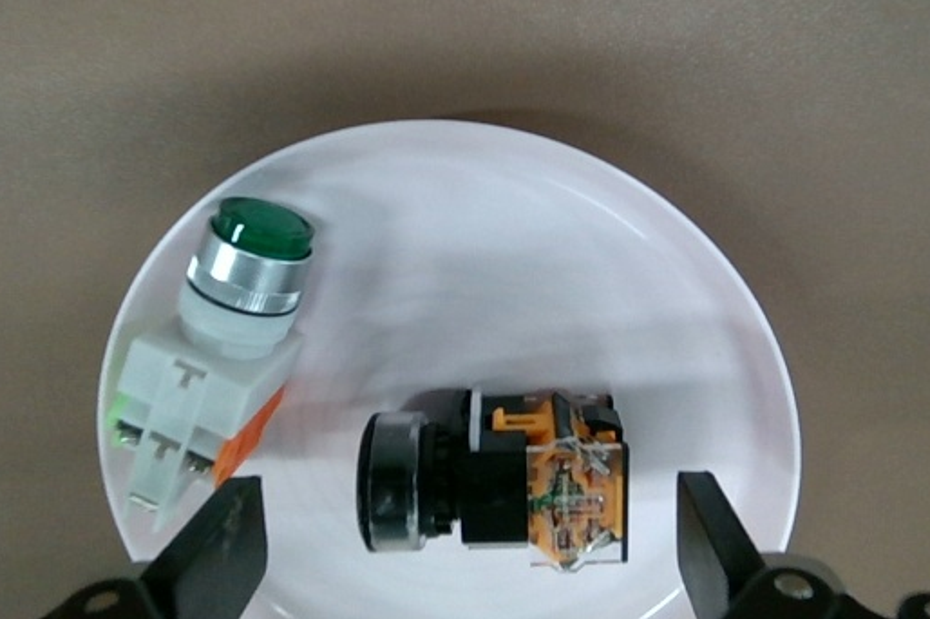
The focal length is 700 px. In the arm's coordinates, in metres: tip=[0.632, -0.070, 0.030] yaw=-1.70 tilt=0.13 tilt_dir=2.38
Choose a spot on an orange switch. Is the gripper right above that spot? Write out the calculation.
Orange switch: pixel (485, 493)
Where the gripper would land: (473, 472)
Error right in the picture ≈ 0.004 m
Error up in the picture ≈ -0.006 m
Picture right, in the arm's axes = (cos(yaw), sin(yaw)) = (cos(-1.70), sin(-1.70)) = (-0.129, -0.992)
Picture up, in the arm's axes = (-sin(yaw), cos(yaw)) = (0.992, -0.129)
Move = error right × picture right + error up × picture up = 0.004 × (-0.129, -0.992) + (-0.006) × (0.992, -0.129) = (-0.006, -0.003) m
Goal = tip + move = (0.632, -0.070) + (-0.006, -0.003) = (0.626, -0.073) m
Distance to move = √((-0.006)² + (-0.003)²) = 0.007 m
Lined up (within 0.02 m)? 0.007 < 0.02, so yes
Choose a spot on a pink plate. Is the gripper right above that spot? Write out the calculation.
Pink plate: pixel (531, 248)
Where the gripper would land: (473, 472)
Error right in the picture ≈ 0.013 m
Error up in the picture ≈ 0.049 m
Picture right, in the arm's axes = (cos(yaw), sin(yaw)) = (cos(-1.70), sin(-1.70)) = (-0.129, -0.992)
Picture up, in the arm's axes = (-sin(yaw), cos(yaw)) = (0.992, -0.129)
Move = error right × picture right + error up × picture up = 0.013 × (-0.129, -0.992) + 0.049 × (0.992, -0.129) = (0.047, -0.019) m
Goal = tip + move = (0.632, -0.070) + (0.047, -0.019) = (0.679, -0.089) m
Distance to move = √(0.047² + (-0.019)²) = 0.051 m
Lined up (within 0.02 m)? 0.051 ≥ 0.02, so no
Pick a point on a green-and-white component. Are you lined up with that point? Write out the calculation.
Green-and-white component: pixel (232, 319)
Where the gripper would land: (473, 472)
Error right in the picture ≈ -0.055 m
Error up in the picture ≈ 0.038 m
Picture right, in the arm's axes = (cos(yaw), sin(yaw)) = (cos(-1.70), sin(-1.70)) = (-0.129, -0.992)
Picture up, in the arm's axes = (-sin(yaw), cos(yaw)) = (0.992, -0.129)
Move = error right × picture right + error up × picture up = -0.055 × (-0.129, -0.992) + 0.038 × (0.992, -0.129) = (0.045, 0.050) m
Goal = tip + move = (0.632, -0.070) + (0.045, 0.050) = (0.677, -0.020) m
Distance to move = √(0.045² + 0.050²) = 0.067 m
Lined up (within 0.02 m)? 0.067 ≥ 0.02, so no
